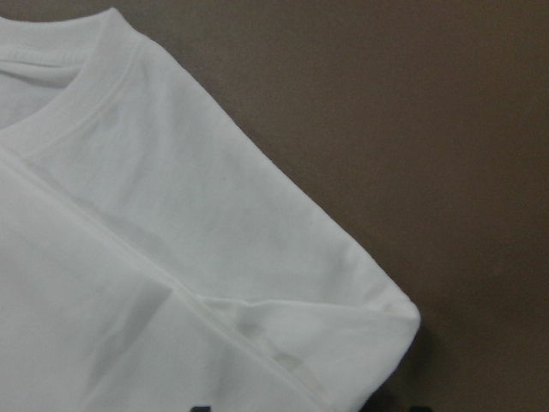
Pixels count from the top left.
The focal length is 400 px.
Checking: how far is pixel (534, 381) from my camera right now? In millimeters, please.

142

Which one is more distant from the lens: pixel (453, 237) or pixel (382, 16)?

pixel (382, 16)

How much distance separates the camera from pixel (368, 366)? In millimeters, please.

148

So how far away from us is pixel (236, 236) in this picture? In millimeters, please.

170

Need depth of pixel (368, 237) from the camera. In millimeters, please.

163

